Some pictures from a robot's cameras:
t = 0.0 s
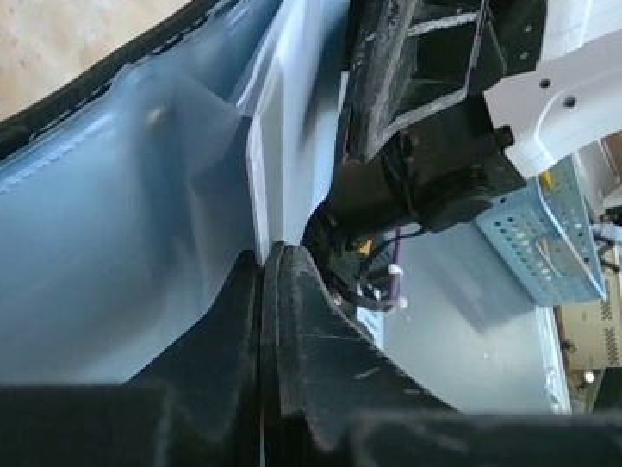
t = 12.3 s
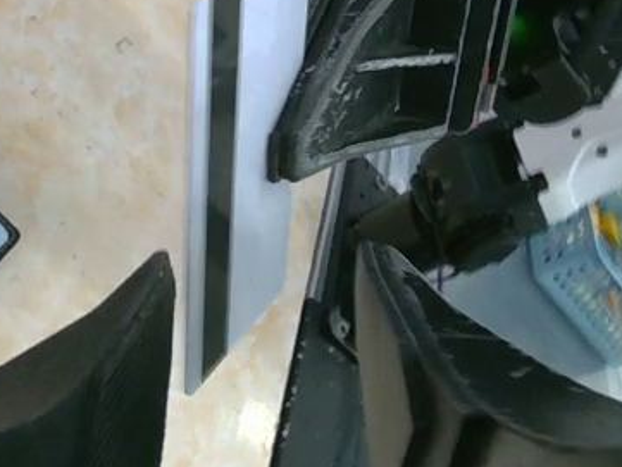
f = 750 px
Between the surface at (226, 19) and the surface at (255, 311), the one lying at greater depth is the surface at (255, 311).
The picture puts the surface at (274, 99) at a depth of 0.170 meters.
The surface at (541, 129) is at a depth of 0.478 meters.
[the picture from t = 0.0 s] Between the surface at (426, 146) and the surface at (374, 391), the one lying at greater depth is the surface at (426, 146).
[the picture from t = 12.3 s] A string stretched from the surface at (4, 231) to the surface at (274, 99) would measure 0.205 meters.
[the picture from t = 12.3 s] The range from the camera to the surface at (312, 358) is 0.489 meters.
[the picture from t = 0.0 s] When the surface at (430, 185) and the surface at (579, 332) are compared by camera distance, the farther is the surface at (579, 332).
